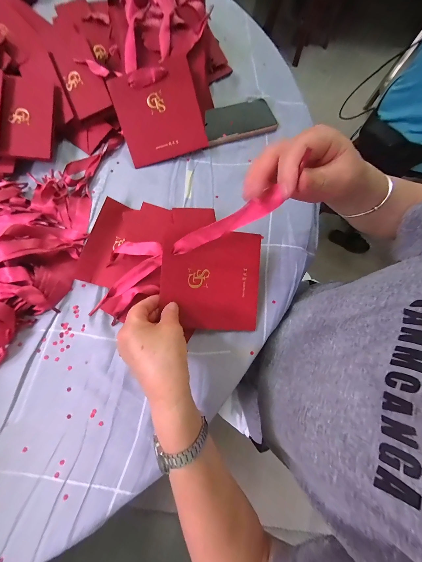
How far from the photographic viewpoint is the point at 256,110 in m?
0.393

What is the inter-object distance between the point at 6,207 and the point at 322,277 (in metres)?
1.413

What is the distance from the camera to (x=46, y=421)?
26.2 cm

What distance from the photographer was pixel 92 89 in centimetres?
33.8

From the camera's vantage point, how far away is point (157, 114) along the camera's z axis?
1.106 ft

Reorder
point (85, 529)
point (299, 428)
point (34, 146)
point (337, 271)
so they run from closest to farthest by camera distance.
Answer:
1. point (299, 428)
2. point (85, 529)
3. point (34, 146)
4. point (337, 271)

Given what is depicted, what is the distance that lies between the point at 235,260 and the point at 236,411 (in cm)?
34.8

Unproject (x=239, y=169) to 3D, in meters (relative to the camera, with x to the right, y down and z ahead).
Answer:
(0.053, -0.212, 0.368)

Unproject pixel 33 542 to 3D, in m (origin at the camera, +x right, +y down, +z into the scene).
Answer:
(-0.200, 0.293, 0.231)

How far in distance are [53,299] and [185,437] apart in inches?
10.07

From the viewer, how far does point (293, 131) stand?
17.23 inches

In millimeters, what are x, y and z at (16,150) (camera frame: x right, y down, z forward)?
(-324, -218, 316)

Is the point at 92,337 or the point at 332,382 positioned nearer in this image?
the point at 332,382

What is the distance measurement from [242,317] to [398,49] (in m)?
2.790

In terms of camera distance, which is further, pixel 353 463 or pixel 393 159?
pixel 393 159

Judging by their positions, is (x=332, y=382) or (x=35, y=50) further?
(x=35, y=50)

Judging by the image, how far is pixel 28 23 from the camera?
36.0 centimetres

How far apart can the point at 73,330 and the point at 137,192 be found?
24.6 centimetres

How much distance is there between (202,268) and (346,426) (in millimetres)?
218

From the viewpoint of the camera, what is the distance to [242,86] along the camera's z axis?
41.3 cm

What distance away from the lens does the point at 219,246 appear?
0.273 metres

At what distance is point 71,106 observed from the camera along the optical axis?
1.114ft

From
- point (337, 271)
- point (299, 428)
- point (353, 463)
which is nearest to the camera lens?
point (353, 463)
